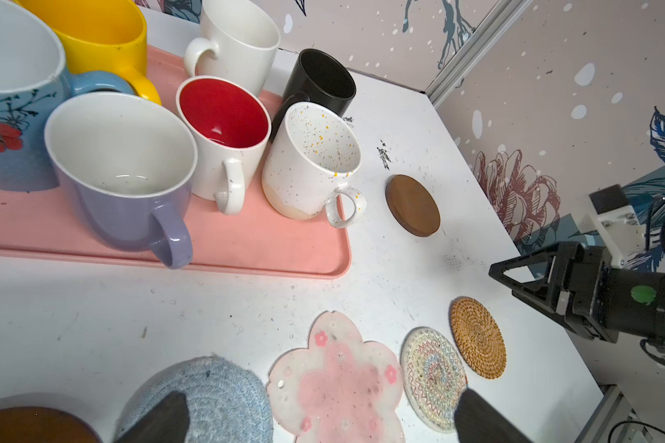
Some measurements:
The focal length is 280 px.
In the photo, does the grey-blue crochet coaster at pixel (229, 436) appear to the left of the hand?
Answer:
yes
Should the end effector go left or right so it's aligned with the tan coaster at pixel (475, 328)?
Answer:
right
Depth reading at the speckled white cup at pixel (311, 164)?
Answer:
10.1 in
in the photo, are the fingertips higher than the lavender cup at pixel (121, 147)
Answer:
no
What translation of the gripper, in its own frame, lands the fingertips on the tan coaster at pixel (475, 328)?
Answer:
right 9.1 in / down 7.9 in / forward 9.8 in
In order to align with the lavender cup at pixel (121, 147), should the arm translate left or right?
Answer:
left
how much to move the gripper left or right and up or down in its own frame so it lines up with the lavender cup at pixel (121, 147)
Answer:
left 6.4 in / up 1.9 in
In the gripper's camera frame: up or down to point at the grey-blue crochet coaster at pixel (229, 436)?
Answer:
down
